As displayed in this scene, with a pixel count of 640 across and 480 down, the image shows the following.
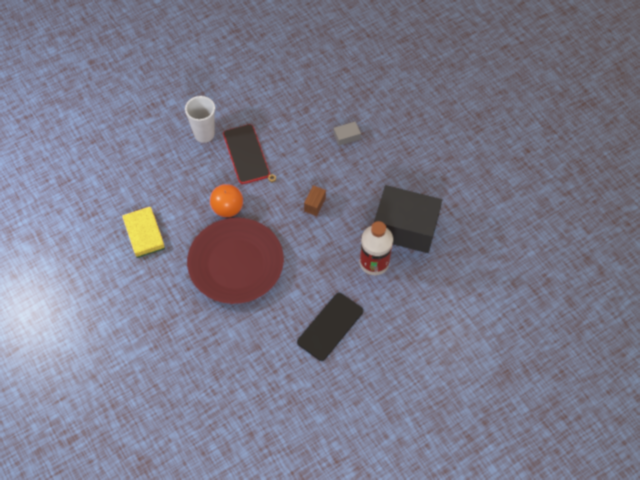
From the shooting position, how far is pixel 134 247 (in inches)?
83.16

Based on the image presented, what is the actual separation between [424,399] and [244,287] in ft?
1.46

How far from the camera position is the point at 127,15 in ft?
8.04

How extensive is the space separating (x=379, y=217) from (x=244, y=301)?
33.6cm

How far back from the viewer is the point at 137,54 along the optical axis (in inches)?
94.20

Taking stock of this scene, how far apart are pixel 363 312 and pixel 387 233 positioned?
0.18 m

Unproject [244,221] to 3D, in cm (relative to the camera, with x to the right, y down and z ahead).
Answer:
(-16.5, -4.0, 215.1)

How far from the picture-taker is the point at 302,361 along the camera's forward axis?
6.625 feet

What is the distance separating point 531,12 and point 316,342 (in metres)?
1.04

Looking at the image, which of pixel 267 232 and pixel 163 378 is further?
pixel 267 232

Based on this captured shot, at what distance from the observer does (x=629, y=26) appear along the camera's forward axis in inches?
96.33

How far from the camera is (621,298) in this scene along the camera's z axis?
82.39 inches

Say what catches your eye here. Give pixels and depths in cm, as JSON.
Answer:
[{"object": "bottle", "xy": [376, 249], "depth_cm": 201.8}, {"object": "phone", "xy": [246, 154], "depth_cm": 224.8}]

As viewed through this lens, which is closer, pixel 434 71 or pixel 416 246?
pixel 416 246

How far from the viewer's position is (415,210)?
6.888ft

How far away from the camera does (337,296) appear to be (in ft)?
6.83

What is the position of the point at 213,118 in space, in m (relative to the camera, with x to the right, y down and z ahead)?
(-0.239, -0.273, 2.208)

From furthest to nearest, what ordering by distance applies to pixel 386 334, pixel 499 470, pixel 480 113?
pixel 480 113 > pixel 386 334 > pixel 499 470
